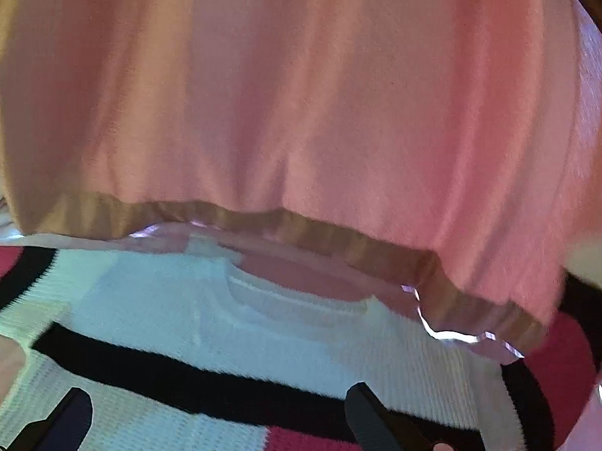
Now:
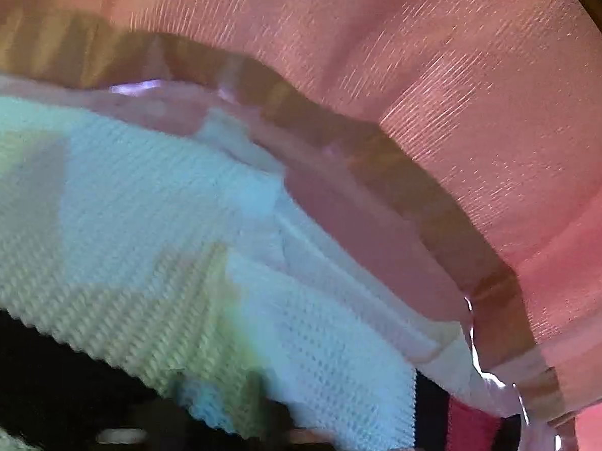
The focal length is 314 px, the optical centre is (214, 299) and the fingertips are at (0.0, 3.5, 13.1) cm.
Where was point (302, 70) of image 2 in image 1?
[225, 197]
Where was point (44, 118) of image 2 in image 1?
[99, 258]
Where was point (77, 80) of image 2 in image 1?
[110, 234]
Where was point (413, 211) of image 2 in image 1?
[333, 249]
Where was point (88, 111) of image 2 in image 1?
[122, 251]
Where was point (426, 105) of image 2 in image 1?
[299, 183]
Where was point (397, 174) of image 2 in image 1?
[313, 233]
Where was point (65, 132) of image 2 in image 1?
[114, 266]
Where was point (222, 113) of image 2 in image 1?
[197, 235]
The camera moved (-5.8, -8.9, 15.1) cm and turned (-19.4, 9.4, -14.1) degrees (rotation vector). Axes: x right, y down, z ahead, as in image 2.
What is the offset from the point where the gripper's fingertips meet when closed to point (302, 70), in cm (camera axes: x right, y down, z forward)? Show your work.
In image 1: (225, 197)
Lens distortion: too large to triangulate
Depth ≈ 16.7 cm
Right of the camera ≈ 6.1 cm
Down from the camera ≈ -15.8 cm
From the fingertips = (right, down, depth) - fingertips = (6.1, -15.8, 16.7) - (0.0, 3.5, 13.1) = (6.1, -19.3, 3.6) cm
Would closing now pinch that exact spot? no
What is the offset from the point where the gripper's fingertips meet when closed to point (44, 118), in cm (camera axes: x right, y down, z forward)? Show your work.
In image 1: (99, 258)
Lens distortion: too large to triangulate
Depth ≈ 16.3 cm
Right of the camera ≈ -11.5 cm
Down from the camera ≈ -12.2 cm
From the fingertips = (right, down, depth) - fingertips = (-11.5, -12.2, 16.3) - (0.0, 3.5, 13.1) = (-11.5, -15.7, 3.2) cm
Would closing now pinch that exact spot? no
